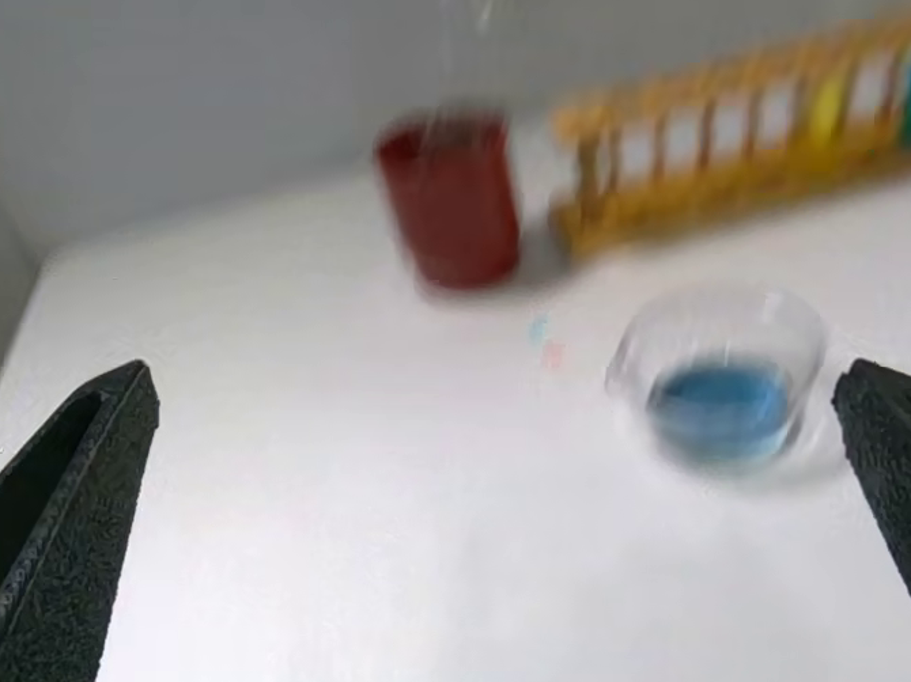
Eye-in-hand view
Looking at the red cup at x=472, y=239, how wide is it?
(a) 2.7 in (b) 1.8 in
a
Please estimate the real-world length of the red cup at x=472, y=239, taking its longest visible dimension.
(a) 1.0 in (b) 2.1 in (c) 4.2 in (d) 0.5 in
c
